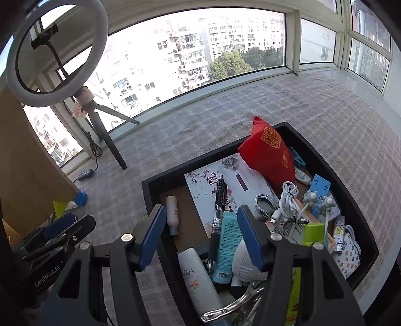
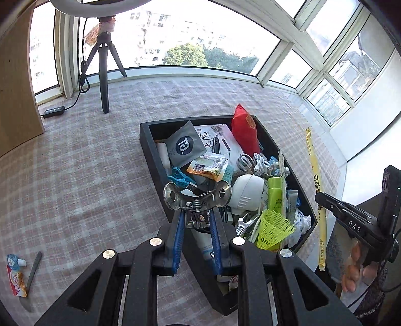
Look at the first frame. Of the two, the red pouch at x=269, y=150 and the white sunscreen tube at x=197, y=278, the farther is the red pouch.
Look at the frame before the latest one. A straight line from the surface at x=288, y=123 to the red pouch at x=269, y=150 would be 0.123 meters long.
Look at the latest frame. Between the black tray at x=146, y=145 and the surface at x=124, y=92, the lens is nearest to the black tray at x=146, y=145.
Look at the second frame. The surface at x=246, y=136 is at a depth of 0.328 meters.
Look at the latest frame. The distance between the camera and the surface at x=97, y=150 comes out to 0.254 meters.
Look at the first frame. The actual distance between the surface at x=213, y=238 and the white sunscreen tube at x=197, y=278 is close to 0.061 meters.
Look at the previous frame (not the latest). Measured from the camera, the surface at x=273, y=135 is 0.233 meters away.
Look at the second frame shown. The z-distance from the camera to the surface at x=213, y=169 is 0.250 meters.
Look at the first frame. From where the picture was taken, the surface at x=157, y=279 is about 0.202 meters away.
